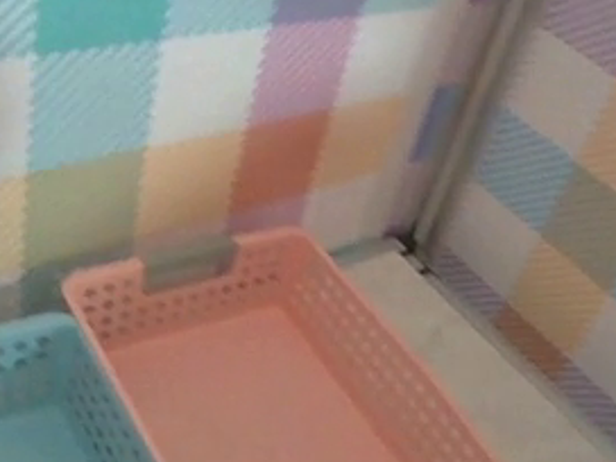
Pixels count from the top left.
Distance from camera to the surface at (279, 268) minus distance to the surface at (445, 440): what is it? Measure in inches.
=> The surface at (279, 268) sits deeper in the scene than the surface at (445, 440), by 4.6 inches.
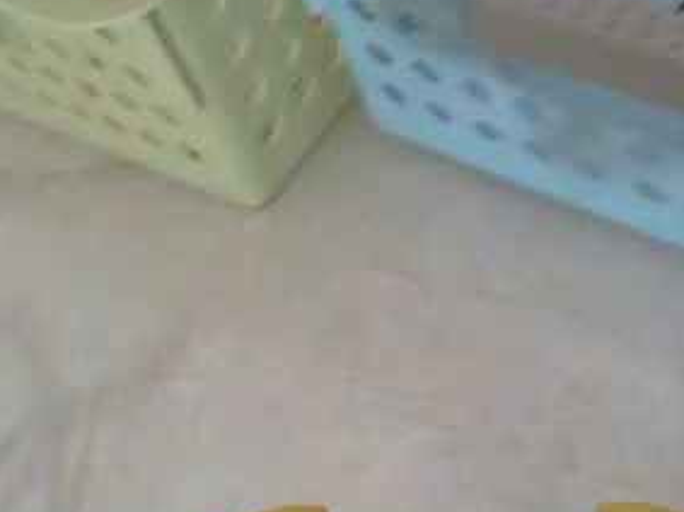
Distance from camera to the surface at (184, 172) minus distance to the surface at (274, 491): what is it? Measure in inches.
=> The surface at (184, 172) sits deeper in the scene than the surface at (274, 491), by 2.0 inches.
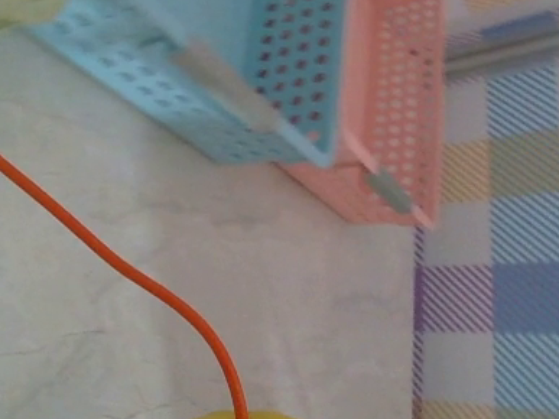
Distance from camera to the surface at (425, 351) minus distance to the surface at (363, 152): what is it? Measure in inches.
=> The surface at (425, 351) sits deeper in the scene than the surface at (363, 152), by 13.8 inches.
